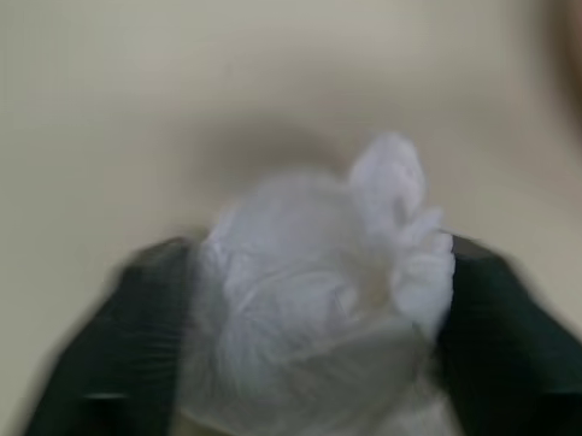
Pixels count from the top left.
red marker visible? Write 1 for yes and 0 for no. 0
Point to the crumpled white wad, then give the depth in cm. (311, 302), 7.9cm
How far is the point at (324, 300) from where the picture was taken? roughly 7.9cm
